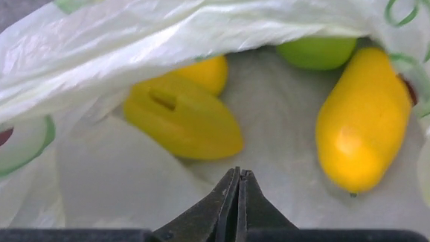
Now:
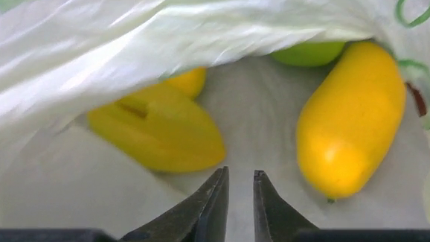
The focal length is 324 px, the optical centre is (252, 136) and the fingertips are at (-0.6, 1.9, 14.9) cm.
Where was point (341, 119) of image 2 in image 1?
[353, 118]
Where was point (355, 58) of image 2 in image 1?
[361, 62]
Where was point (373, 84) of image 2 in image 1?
[380, 86]
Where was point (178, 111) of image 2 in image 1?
[202, 105]
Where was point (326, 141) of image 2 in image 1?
[343, 138]
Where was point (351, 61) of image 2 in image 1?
[358, 65]
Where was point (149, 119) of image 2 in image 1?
[177, 111]
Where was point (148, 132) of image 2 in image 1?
[176, 122]
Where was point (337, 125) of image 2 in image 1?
[350, 123]
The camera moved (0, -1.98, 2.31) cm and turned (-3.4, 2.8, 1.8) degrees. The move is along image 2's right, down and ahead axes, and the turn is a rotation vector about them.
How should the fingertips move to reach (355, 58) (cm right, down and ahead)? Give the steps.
Same point in image 1: (361, 62)
Lens distortion: small
With the camera's turn undone = (361, 62) rotated by (3.4, -2.8, -1.8) degrees = (343, 40)
Parallax in y = 40 − 58 = -18 px
Pixels from centre = 40 − 136 = -96 px
Depth = (focal length × move down − pixels from centre × move ahead) ÷ parallax = (324 × (-1.98) − (-96) × 2.31) ÷ (-18) = (-641.52 − (-221.76)) ÷ (-18) = -419.76 ÷ (-18) = 23.3 cm
Right of the camera = (x − centre x) × depth ÷ focal length = (355 − 252) × 23.3 ÷ 324 = 7.4 cm
Down from the camera = (y − centre y) × depth ÷ focal length = (58 − 136) × 23.3 ÷ 324 = -5.6 cm
From the fingertips = (right, down, depth) − fingertips = (7.4, -5.6, 23.3) − (-0.6, 1.9, 14.9) = (8.0, -7.5, 8.4) cm
Between the fingers? no
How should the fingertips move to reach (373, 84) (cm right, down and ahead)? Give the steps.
Same point in image 1: (380, 86)
Lens distortion: small
With the camera's turn undone = (380, 86) rotated by (3.4, -2.8, -1.8) degrees = (361, 63)
Parallax in y = 63 − 84 = -21 px
Pixels from centre = 63 − 136 = -73 px
Depth = (focal length × move down − pixels from centre × move ahead) ÷ parallax = (324 × (-1.98) − (-73) × 2.31) ÷ (-21) = (-641.52 − (-168.63)) ÷ (-21) = -472.89 ÷ (-21) = 22.5 cm
Right of the camera = (x − centre x) × depth ÷ focal length = (373 − 252) × 22.5 ÷ 324 = 8.4 cm
Down from the camera = (y − centre y) × depth ÷ focal length = (84 − 136) × 22.5 ÷ 324 = -3.6 cm
From the fingertips = (right, down, depth) − fingertips = (8.4, -3.6, 22.5) − (-0.6, 1.9, 14.9) = (9.0, -5.5, 7.6) cm
Between the fingers? no
